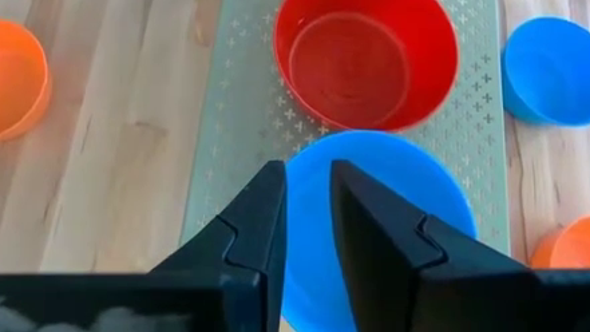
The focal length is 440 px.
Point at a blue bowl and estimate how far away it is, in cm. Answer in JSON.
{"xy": [559, 72], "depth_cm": 48.4}
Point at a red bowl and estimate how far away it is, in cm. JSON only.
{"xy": [365, 38], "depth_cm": 31.8}
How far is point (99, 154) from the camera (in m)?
0.417
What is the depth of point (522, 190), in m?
0.445
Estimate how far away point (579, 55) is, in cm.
46.7
